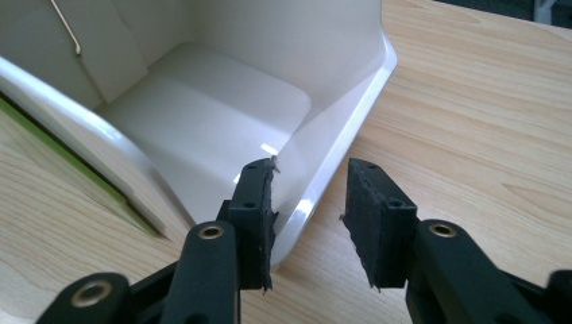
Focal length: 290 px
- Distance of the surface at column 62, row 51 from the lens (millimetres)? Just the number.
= 161
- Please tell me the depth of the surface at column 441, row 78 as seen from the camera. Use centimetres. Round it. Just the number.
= 22
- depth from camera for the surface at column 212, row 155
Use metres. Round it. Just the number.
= 0.18
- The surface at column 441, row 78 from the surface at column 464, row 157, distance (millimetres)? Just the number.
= 74
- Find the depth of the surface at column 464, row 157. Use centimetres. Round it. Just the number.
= 18
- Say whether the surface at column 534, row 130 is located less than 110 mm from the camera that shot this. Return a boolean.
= false
